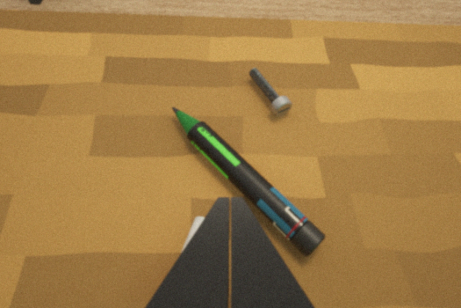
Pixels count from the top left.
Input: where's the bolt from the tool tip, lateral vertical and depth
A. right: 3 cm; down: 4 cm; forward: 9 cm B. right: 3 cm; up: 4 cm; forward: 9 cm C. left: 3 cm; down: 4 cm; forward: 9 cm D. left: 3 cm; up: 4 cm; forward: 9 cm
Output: B.
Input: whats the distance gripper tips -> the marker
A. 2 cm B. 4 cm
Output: B.
